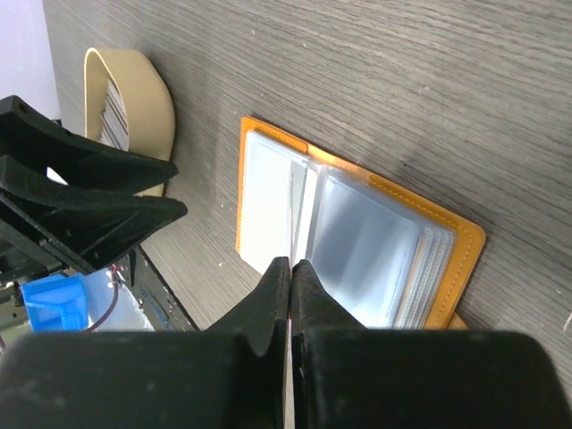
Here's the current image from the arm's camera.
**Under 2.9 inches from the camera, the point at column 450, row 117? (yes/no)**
No.

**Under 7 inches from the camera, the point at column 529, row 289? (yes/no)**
Yes.

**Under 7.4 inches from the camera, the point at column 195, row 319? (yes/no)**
No.

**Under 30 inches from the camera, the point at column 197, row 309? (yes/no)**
Yes.

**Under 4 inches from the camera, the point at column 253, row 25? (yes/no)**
No.

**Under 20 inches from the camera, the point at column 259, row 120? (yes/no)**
Yes.

